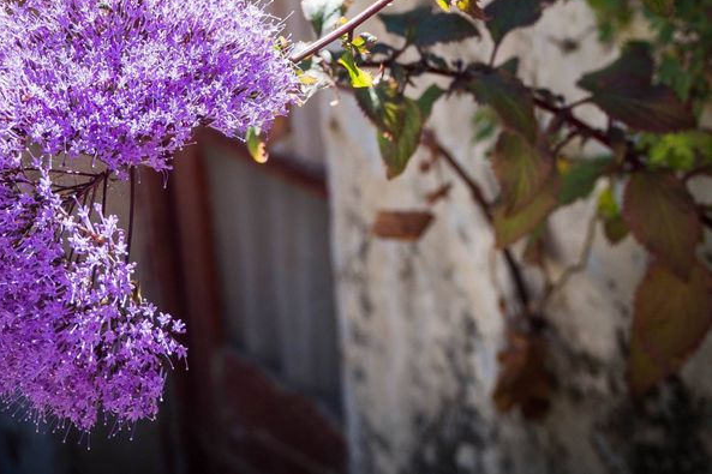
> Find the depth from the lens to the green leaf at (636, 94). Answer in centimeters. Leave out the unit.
50.8
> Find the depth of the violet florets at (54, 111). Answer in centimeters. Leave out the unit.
37.9
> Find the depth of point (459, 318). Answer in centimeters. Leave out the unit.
74.7
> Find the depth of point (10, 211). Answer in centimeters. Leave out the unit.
38.0
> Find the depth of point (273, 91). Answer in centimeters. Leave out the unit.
39.7
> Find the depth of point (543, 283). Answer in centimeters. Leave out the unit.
68.3
